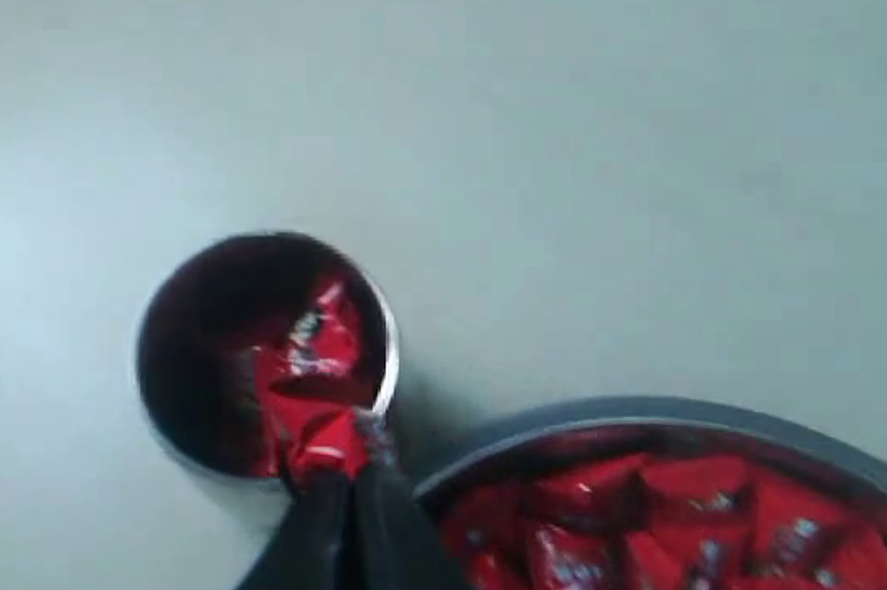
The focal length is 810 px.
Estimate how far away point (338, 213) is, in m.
0.30
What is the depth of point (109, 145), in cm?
31.4
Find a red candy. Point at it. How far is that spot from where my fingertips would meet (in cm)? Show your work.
Where the fingertips would meet: at (352, 527), depth ≈ 12.0 cm
Red candy: at (566, 561), depth ≈ 23.4 cm
Forward = object depth − fingertip depth = 23.4 − 12.0 = 11.4 cm
Right of the fingertips ≈ 6.1 cm
Down from the fingertips ≈ 4.0 cm
Straight-line distance = √(forward² + right² + down²) = √(11.4² + 6.1² + 4.0²) = 13.5 cm
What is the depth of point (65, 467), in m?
0.27
